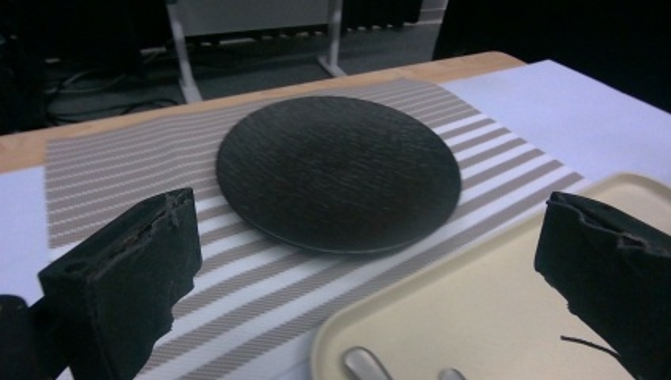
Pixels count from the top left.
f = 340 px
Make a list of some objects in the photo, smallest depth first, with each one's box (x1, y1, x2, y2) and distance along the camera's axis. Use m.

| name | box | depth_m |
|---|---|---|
| striped placemat | [46, 79, 584, 378] | 0.216 |
| beige tray | [312, 174, 671, 380] | 0.223 |
| black round plate | [217, 97, 461, 253] | 0.304 |

